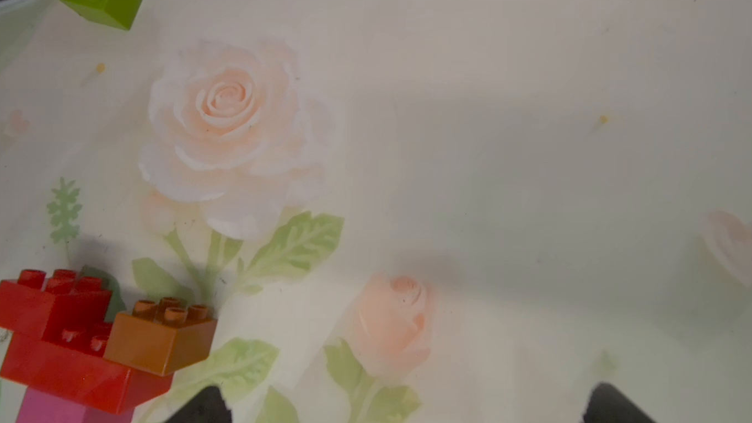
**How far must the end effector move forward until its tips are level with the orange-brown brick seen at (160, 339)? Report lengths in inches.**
2.3 in

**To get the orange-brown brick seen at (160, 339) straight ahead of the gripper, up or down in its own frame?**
down

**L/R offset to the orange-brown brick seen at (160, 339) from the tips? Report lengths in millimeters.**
left by 112 mm

